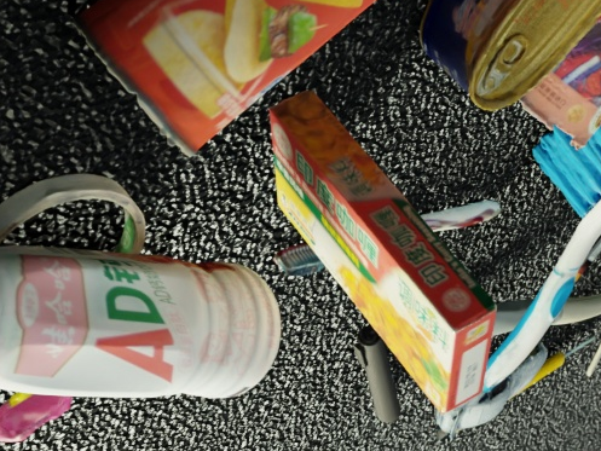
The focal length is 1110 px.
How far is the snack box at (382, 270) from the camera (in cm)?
53.9
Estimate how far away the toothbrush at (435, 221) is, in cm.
69.2
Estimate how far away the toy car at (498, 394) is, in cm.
96.1
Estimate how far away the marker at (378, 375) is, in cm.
81.5
